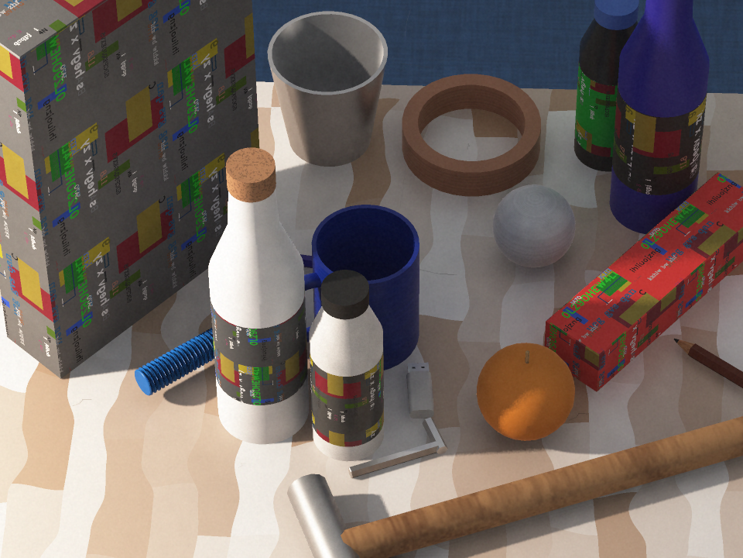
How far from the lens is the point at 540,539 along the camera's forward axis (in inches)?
77.83

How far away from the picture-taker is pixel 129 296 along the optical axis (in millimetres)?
2078

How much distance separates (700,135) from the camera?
2102 millimetres

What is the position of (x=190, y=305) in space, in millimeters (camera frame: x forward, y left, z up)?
(2112, 124, -18)

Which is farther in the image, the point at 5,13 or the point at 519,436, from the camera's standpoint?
the point at 519,436

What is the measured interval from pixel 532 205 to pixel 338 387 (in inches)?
8.58

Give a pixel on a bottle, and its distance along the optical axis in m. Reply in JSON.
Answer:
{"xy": [600, 80], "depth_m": 2.130}

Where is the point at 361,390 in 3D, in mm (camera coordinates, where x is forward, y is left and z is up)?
(1971, 7, -71)

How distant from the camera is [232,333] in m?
1.955

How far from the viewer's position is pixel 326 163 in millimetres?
2196

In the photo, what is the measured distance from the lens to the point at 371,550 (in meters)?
1.948

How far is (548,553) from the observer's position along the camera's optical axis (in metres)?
1.969

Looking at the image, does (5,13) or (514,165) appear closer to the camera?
(5,13)

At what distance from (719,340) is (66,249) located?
444 millimetres

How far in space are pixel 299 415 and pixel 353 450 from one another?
0.145 ft

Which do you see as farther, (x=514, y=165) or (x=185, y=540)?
(x=514, y=165)

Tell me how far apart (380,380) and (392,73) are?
1262mm

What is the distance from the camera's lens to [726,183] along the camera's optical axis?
213.3 centimetres
